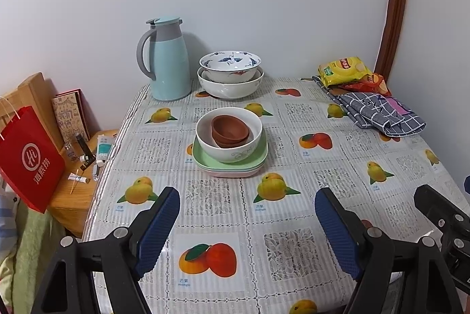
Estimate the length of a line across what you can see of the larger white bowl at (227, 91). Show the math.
Physical size ≈ 16.5 cm
Opposite edges: (200, 83), (261, 83)
Apparent size = 261 - 200 = 61 px
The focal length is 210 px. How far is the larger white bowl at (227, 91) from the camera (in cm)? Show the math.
Depth = focal length * physical size / apparent size = 210 * 16.5 / 61 = 56.8 cm
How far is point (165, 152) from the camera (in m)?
0.415
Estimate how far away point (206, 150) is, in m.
0.350
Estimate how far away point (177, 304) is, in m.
0.198
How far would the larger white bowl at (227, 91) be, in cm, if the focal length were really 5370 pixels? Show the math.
Depth = focal length * physical size / apparent size = 5370 * 16.5 / 61 = 1452.5 cm
